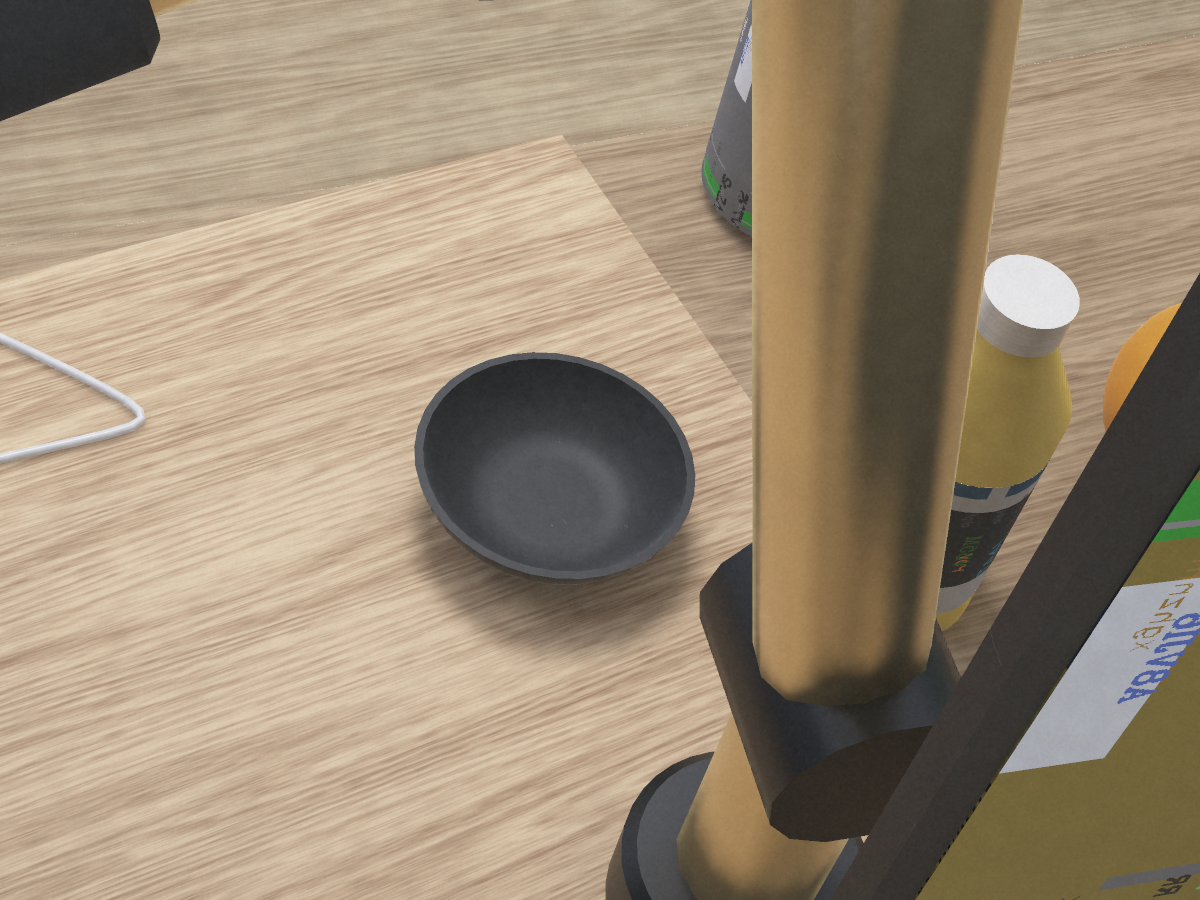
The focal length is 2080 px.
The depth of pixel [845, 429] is 411 millimeters.
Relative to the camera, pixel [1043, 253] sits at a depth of 856 millimeters.
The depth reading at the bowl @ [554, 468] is 736 millimeters.
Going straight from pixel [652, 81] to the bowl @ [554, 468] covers 1201 millimeters.
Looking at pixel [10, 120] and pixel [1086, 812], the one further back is pixel [10, 120].
